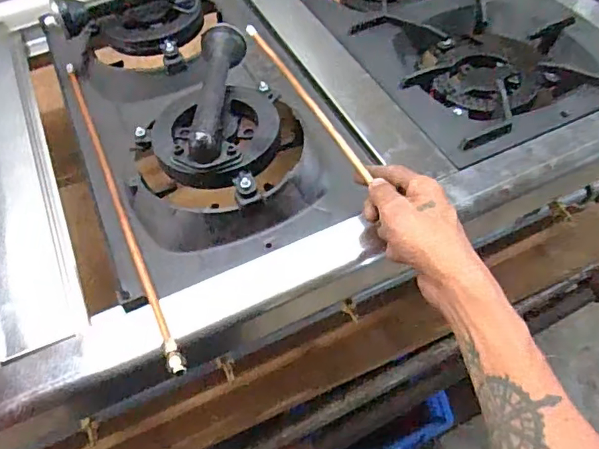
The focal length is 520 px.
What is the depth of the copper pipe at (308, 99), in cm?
53.7
